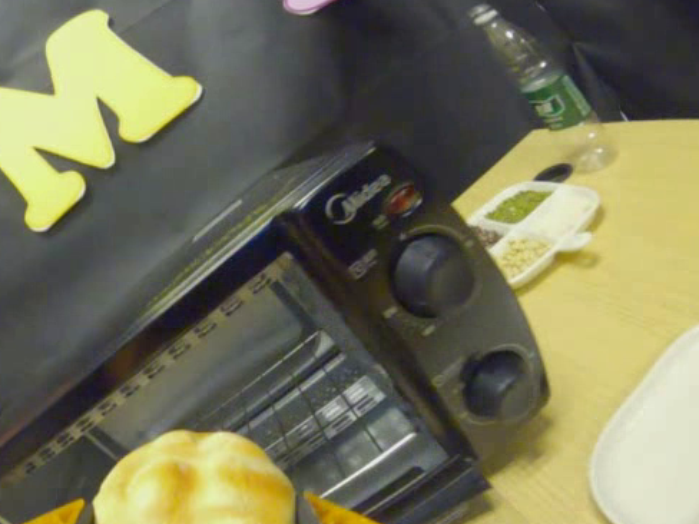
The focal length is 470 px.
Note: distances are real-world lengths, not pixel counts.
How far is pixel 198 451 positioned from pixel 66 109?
684 millimetres

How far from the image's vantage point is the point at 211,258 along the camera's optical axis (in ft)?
0.604

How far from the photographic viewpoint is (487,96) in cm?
78.6

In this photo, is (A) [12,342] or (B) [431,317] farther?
(A) [12,342]

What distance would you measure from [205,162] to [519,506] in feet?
2.052

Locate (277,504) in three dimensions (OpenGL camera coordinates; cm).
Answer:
(-1.7, -8.3, -12.1)

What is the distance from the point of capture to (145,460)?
122 millimetres

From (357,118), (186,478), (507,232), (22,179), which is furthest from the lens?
(357,118)

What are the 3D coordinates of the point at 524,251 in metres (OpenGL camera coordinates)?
(0.178, 0.017, -0.432)

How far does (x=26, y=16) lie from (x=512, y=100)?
0.886 meters

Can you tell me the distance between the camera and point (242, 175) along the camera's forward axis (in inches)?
26.27

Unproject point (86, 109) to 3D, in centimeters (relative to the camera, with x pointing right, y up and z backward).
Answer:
(-38.0, 28.9, -59.3)

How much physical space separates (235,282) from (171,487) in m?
0.095

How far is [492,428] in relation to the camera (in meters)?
0.243

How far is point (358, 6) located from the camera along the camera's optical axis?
701 millimetres

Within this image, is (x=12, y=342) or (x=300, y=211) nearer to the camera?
(x=300, y=211)

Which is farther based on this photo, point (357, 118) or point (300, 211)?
point (357, 118)

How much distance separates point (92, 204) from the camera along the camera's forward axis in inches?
23.71

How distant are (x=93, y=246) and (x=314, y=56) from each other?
0.498 m

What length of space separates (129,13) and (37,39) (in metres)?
0.164

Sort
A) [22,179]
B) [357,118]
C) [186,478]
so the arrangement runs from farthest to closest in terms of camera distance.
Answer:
1. [357,118]
2. [22,179]
3. [186,478]

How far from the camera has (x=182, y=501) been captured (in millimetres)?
109

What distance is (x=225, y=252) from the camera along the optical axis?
0.586 ft
